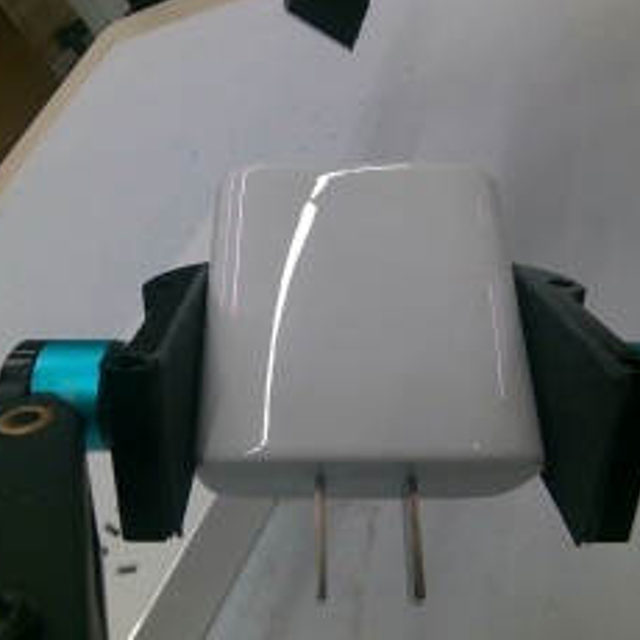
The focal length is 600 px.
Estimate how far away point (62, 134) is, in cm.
49.9
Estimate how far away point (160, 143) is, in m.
0.410
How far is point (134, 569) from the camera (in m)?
0.178
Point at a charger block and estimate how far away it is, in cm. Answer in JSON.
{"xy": [365, 388], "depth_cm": 9.1}
